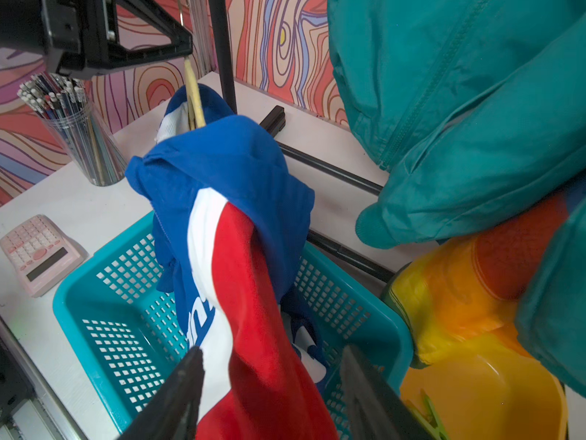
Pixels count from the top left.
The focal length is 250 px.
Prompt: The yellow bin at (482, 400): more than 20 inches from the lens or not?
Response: nope

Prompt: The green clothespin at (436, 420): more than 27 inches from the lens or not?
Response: nope

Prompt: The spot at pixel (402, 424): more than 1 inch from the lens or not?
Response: yep

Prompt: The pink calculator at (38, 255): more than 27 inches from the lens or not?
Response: nope

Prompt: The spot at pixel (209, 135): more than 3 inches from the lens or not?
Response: yep

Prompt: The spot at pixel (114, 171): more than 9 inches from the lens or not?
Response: yep

